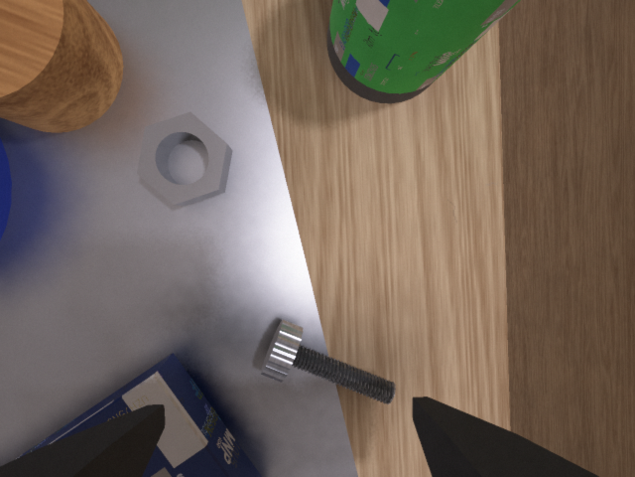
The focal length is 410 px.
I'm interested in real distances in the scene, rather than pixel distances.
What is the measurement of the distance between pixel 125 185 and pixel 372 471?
17.1 centimetres

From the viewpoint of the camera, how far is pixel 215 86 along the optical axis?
6.99 inches

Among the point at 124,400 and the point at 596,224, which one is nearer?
the point at 124,400

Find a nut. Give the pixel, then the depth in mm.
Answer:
[161, 151], 166 mm

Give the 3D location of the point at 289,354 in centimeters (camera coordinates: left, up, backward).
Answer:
(1.1, -4.5, -16.1)

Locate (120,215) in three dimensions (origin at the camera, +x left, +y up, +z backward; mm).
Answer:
(85, 10, -177)

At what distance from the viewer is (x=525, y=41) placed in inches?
22.44

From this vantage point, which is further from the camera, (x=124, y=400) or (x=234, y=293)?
(x=234, y=293)

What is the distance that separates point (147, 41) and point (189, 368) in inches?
5.60

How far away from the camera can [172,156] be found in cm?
17.7

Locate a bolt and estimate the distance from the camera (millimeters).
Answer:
(319, 366), 170 millimeters

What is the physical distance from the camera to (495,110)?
18.8 cm

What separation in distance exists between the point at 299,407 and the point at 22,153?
0.533ft

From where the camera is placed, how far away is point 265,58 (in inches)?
7.06

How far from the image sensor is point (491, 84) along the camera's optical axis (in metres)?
0.19

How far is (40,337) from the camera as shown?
17.7cm

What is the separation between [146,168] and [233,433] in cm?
12.1

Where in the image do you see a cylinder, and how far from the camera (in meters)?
[57, 64], 0.132 meters

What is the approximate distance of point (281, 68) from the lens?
0.591 feet

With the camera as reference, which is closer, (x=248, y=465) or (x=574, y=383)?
(x=248, y=465)
